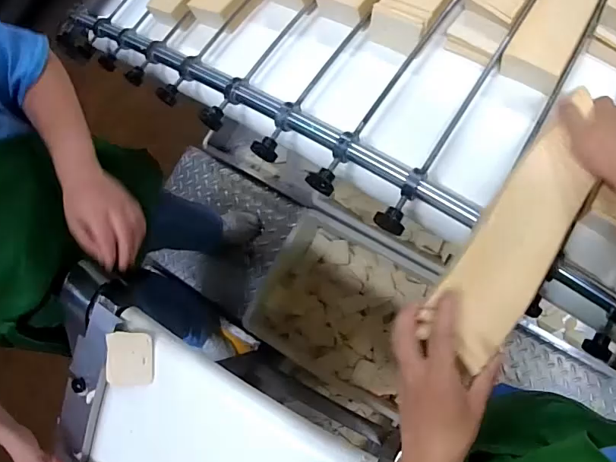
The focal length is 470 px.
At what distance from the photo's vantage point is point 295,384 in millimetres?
1476

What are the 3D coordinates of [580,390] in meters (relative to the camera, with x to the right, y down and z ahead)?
(0.816, 0.486, 1.181)

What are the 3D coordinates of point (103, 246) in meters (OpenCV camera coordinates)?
(-0.240, 0.014, 0.505)

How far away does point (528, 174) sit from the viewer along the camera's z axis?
0.42m

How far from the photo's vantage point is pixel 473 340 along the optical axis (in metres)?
0.37

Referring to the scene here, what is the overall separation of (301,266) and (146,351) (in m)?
0.88

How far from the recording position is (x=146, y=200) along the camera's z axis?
0.92 meters

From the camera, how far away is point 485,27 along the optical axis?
1.857ft

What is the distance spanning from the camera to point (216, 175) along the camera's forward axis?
1672mm

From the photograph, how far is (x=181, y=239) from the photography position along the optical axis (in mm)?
1220

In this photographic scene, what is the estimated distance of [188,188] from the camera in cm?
171.0

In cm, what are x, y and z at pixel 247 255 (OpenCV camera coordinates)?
(-20.6, 8.0, 157.7)

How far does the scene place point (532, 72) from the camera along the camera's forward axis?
521 millimetres

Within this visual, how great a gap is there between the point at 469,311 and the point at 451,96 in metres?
0.31
